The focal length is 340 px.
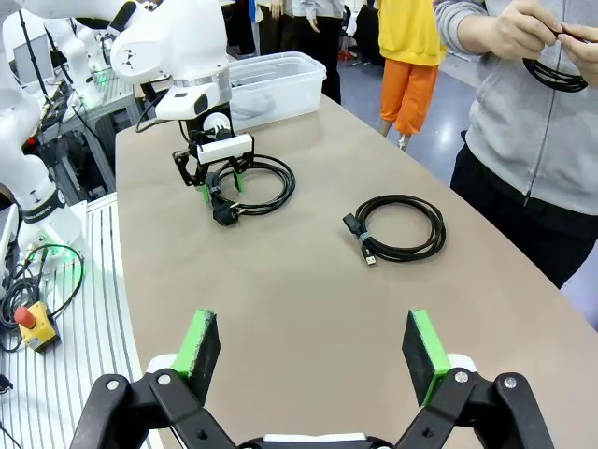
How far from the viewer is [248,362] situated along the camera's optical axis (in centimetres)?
39.4

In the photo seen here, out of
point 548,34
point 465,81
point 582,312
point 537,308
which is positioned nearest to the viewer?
point 548,34

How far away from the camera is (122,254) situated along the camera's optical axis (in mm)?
531

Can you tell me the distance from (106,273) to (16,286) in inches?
11.11

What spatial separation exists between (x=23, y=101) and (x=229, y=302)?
0.642 m

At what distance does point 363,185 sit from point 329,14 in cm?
141.7

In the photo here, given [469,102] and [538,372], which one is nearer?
[538,372]

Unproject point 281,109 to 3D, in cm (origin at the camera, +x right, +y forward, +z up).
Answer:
(-4.9, 78.8, 30.7)

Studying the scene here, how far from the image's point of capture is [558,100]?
38.3 centimetres

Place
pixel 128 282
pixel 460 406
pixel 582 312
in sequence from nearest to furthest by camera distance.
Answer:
pixel 460 406 → pixel 128 282 → pixel 582 312

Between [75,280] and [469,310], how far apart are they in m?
0.818

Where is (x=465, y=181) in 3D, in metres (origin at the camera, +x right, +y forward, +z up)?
(0.367, 0.689, 0.120)

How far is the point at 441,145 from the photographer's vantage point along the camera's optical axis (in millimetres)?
2345

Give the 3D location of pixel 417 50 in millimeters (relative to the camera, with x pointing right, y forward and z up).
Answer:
(578, 1443, 926)

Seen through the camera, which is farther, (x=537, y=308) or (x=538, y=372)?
(x=537, y=308)

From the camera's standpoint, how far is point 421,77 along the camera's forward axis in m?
1.591

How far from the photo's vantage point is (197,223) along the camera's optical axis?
57.1 centimetres

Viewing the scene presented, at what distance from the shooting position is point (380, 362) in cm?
38.5

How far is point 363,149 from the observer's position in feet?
2.310

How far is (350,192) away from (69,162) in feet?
6.800

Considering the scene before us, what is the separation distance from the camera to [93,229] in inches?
31.54

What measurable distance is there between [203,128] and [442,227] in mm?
397

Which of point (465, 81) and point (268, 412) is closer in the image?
point (268, 412)
